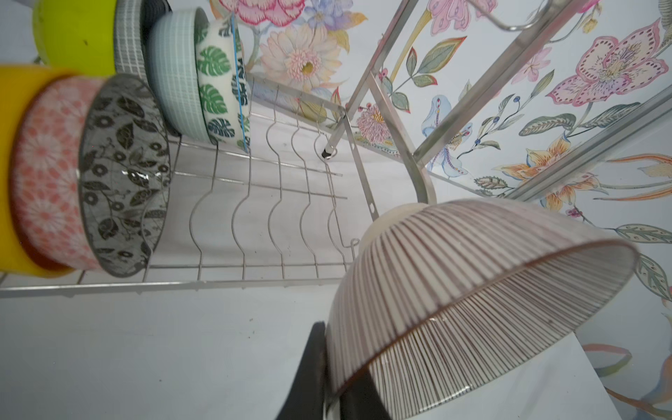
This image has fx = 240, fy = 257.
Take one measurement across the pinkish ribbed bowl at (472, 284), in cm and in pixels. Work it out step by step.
True span ≈ 7.6 cm
Edges: (328, 364), (586, 224)
Apparent span = √((586 - 328)² + (364 - 224)²) = 294 px
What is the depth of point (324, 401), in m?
0.067
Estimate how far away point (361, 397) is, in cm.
6.0
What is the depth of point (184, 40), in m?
0.180
